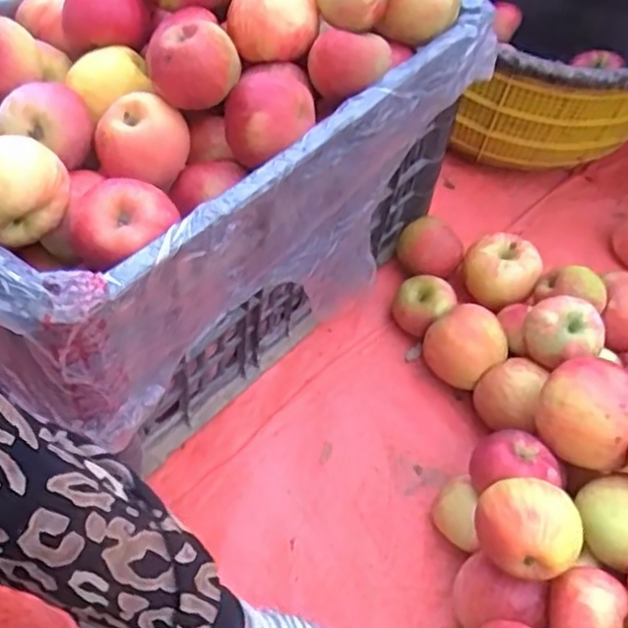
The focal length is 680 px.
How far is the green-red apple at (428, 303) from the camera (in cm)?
74.2
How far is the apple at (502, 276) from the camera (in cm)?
75.1
